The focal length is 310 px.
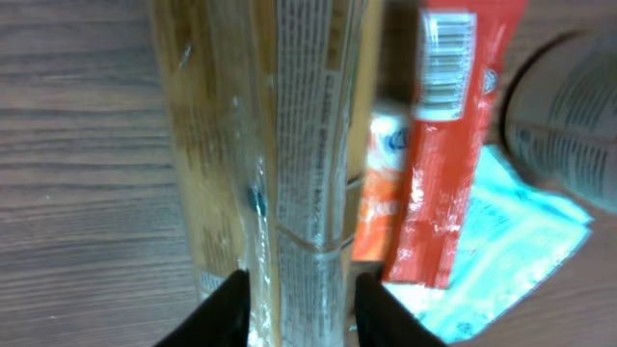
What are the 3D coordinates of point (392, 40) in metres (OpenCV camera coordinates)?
(0.035, -0.054, 0.127)

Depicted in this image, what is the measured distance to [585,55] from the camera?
0.12 m

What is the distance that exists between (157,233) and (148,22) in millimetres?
92

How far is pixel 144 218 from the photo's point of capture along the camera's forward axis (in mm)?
142

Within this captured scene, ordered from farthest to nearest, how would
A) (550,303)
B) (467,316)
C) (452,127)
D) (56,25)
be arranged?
(550,303) > (467,316) > (452,127) > (56,25)

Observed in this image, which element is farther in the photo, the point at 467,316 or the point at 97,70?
the point at 467,316

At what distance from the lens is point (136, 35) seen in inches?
4.34

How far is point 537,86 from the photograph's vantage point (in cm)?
13.2

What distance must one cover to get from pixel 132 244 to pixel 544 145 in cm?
18.9

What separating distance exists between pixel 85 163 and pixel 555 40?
0.21 m

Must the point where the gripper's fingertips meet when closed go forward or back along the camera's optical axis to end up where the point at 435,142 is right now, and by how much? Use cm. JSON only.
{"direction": "forward", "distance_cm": 3.7}

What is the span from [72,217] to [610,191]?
21.2 cm

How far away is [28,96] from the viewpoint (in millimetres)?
112

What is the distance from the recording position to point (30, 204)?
0.13 metres

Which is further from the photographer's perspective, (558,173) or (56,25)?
(558,173)

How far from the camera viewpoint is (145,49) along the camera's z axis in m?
0.11

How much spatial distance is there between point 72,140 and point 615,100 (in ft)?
0.65

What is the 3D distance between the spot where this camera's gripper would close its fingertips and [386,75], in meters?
0.09

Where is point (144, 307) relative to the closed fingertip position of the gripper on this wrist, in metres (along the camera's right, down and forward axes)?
(-0.086, 0.038, 0.071)

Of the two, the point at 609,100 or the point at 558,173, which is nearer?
the point at 609,100

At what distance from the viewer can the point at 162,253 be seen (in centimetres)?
15.3

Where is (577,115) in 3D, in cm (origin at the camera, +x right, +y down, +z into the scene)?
(10.1, -2.1, 11.5)

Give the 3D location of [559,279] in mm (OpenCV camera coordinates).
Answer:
(186, 78, 227)

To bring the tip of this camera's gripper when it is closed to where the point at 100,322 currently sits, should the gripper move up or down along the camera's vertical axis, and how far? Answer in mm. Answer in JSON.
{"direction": "down", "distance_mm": 45}

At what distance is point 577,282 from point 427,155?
8.00 inches

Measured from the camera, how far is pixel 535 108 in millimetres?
132

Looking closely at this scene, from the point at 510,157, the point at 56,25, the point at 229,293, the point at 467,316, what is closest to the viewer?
the point at 229,293
